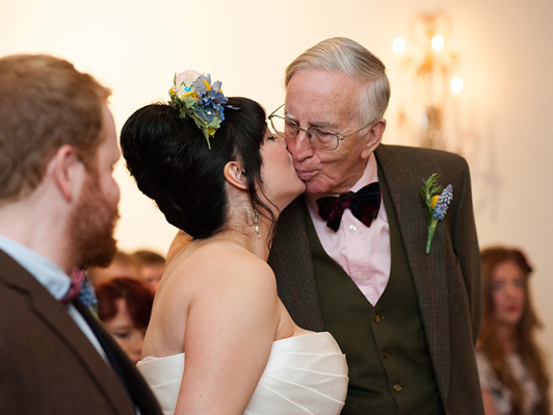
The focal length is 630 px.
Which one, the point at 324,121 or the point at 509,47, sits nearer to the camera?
the point at 324,121

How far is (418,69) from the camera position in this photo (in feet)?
17.6

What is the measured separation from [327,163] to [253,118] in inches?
17.6

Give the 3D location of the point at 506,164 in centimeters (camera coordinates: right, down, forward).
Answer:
(198, -37, 544)

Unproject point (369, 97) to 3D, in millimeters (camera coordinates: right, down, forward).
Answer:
(355, -421, 2409)

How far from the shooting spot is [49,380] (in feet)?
3.31

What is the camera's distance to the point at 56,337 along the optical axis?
3.45 ft

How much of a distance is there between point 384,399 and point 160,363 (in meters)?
0.92

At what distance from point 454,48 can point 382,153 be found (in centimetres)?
323

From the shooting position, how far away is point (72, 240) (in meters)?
1.13

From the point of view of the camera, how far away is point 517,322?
4.55m

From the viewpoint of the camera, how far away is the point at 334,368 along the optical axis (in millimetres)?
1980

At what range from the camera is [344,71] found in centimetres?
235

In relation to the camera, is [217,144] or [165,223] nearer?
[217,144]

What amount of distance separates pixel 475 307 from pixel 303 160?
3.83 ft

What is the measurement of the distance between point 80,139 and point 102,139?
0.19 feet

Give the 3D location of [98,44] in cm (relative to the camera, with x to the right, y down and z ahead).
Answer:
(-146, -133, 513)

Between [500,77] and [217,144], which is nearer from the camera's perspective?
[217,144]

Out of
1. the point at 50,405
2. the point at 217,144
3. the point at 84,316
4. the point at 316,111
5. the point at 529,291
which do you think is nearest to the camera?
the point at 50,405

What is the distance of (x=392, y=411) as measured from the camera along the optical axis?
2.32 meters

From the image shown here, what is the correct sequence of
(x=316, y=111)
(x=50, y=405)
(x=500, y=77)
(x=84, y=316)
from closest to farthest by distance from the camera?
(x=50, y=405) < (x=84, y=316) < (x=316, y=111) < (x=500, y=77)

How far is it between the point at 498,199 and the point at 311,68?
363 centimetres

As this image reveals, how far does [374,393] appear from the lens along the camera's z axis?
2.33 meters
